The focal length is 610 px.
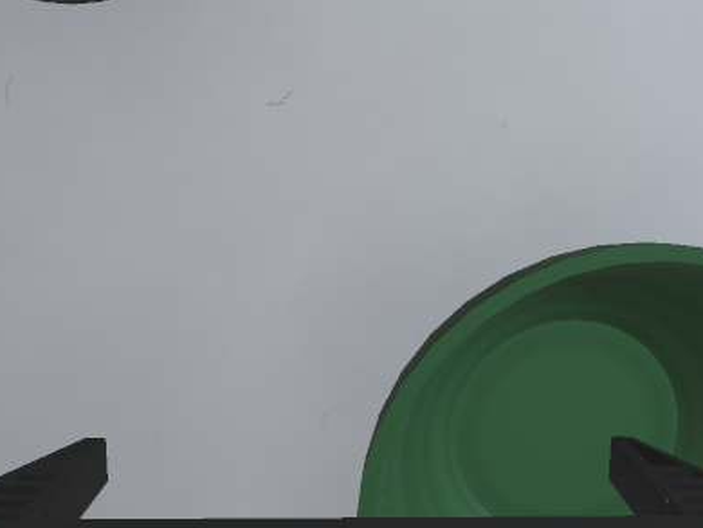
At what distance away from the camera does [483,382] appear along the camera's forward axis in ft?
0.48

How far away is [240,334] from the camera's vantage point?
14.7 cm

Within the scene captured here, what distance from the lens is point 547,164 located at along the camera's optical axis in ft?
0.46

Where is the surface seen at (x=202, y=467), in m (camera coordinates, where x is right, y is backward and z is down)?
(-0.036, -0.153, 0.049)

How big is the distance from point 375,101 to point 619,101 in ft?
0.19

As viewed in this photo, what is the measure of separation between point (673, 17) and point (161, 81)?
4.63 inches

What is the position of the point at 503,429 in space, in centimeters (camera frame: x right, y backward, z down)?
(3.7, -14.9, 4.0)

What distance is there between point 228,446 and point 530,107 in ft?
0.36

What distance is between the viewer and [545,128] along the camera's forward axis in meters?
0.14

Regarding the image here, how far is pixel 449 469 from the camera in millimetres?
148

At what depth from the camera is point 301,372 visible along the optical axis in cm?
14.9

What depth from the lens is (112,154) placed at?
13.8cm

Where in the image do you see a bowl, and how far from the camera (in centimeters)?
[646, 375], 14.7 centimeters

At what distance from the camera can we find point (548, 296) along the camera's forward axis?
0.13 m
